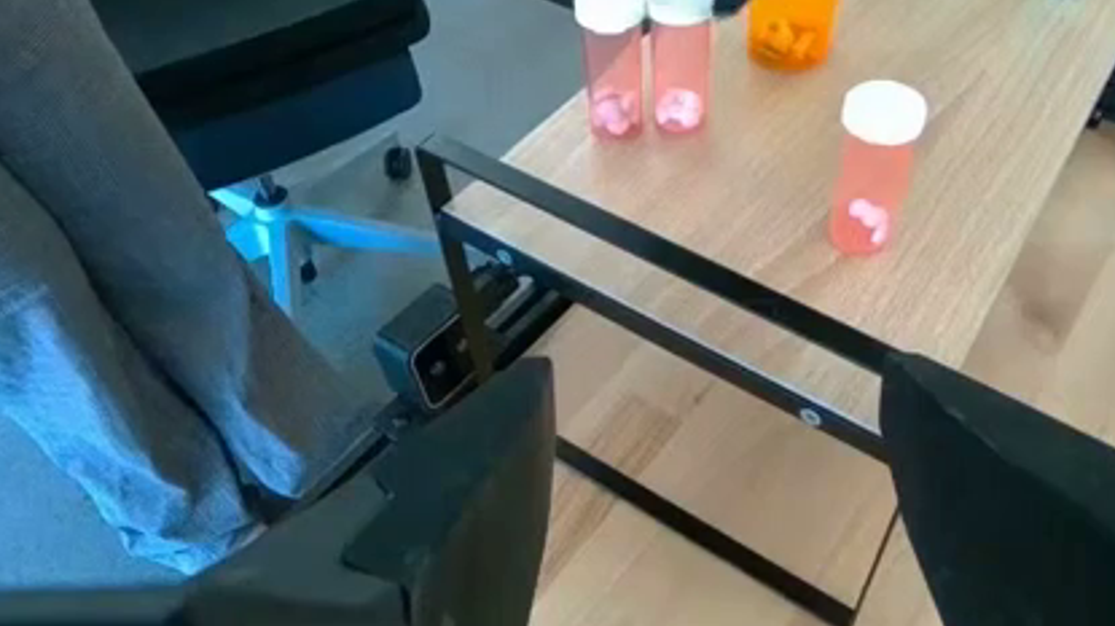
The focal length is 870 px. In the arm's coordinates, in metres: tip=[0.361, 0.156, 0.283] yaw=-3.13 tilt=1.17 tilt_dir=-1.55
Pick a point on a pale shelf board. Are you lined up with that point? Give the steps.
Pale shelf board: pixel (976, 65)
Where the gripper would land if it went straight down: below the picture
Error right in the picture ≈ 0.137 m
Error up in the picture ≈ 0.283 m
Picture right, in the arm's axes = (cos(yaw), sin(yaw)) = (cos(-3.13), sin(-3.13)) = (-1.000, -0.012)
Picture up, in the arm's axes = (-sin(yaw), cos(yaw)) = (0.012, -1.000)
Move = error right × picture right + error up × picture up = 0.137 × (-1.000, -0.012) + 0.283 × (0.012, -1.000) = (-0.134, -0.285) m
Goal = tip + move = (0.361, 0.156) + (-0.134, -0.285) = (0.227, -0.129) m
Distance to move = √((-0.134)² + (-0.285)²) = 0.315 m
Lined up (within 0.02 m)? 0.315 ≥ 0.02, so no
